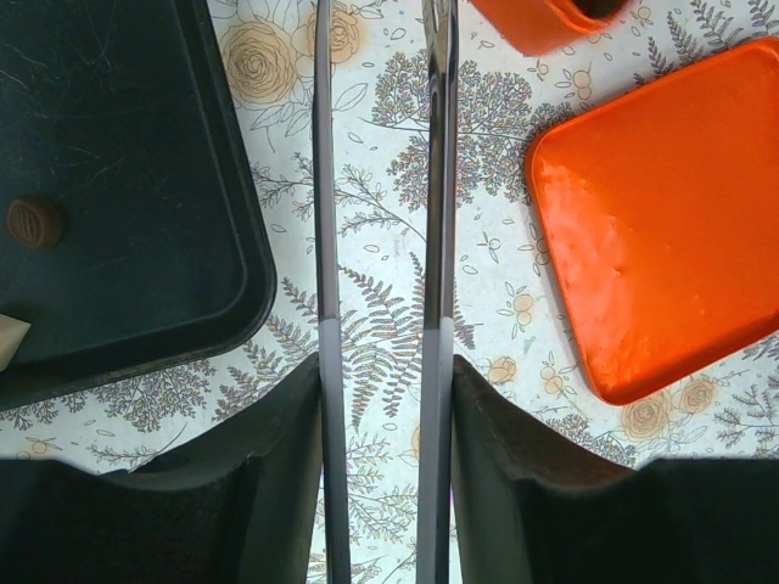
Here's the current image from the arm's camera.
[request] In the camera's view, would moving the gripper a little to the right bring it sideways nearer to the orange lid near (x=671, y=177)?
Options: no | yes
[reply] yes
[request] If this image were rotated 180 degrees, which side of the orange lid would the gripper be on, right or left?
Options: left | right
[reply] right
